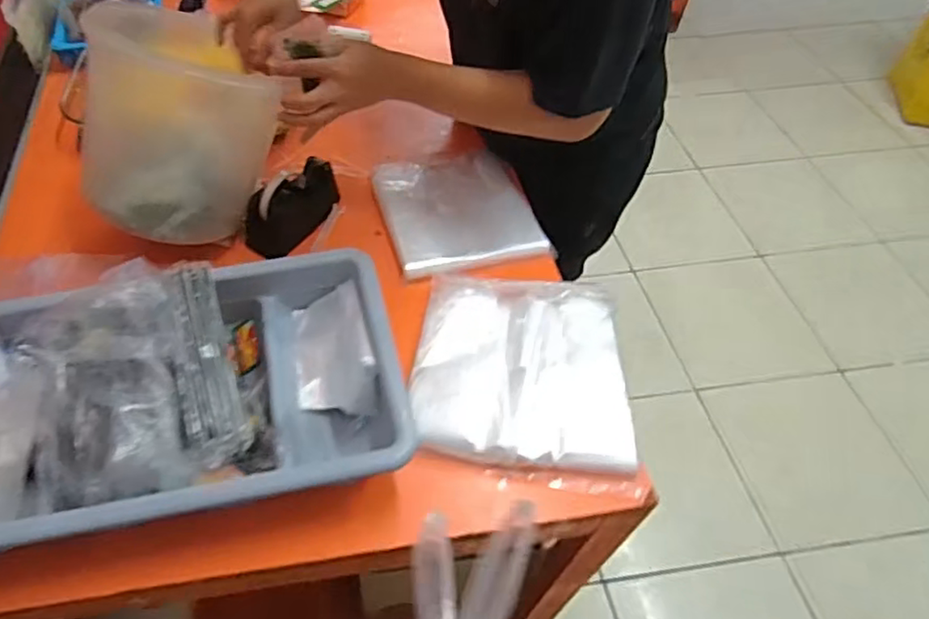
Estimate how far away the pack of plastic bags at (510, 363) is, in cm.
77.3
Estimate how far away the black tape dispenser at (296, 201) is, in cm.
93.0
